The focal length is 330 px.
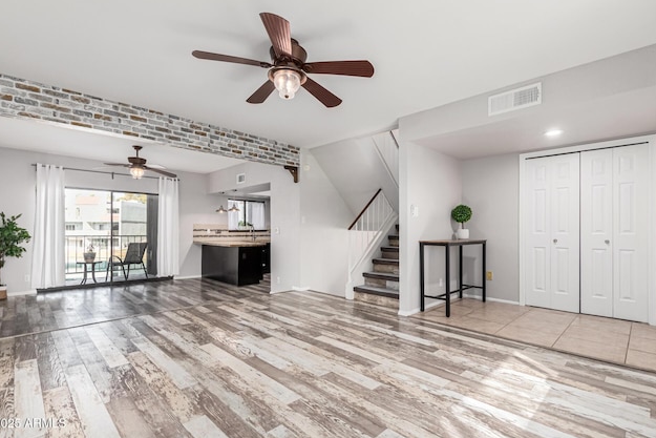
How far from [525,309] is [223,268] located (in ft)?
18.9

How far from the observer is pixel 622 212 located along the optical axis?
4053 millimetres

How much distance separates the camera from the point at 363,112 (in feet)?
13.6

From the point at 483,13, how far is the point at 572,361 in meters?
2.89

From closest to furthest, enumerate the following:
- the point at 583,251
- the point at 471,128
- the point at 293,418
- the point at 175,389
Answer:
the point at 293,418, the point at 175,389, the point at 471,128, the point at 583,251

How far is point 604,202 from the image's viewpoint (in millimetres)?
4189

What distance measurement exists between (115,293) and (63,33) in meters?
4.93

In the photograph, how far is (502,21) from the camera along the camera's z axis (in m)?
2.32

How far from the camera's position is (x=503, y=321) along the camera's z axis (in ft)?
13.1

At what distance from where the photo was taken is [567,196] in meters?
4.48

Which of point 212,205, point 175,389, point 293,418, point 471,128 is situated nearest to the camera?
point 293,418

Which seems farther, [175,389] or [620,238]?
[620,238]

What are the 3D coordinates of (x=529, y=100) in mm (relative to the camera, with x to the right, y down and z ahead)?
(1970, -1159, 3224)

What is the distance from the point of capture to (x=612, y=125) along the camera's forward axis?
3.57m

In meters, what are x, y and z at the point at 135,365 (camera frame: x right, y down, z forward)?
(-1.64, 1.25, 2.81)

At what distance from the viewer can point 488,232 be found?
518 centimetres

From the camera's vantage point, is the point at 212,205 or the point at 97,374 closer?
the point at 97,374

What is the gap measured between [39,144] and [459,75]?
21.8ft

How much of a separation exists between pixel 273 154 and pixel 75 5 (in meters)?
3.45

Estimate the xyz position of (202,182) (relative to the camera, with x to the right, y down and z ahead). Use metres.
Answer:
(-3.18, -0.93, 8.32)

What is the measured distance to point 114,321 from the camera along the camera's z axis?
4.13m

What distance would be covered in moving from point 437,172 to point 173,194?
5956 mm

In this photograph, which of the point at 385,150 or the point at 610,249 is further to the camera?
the point at 385,150
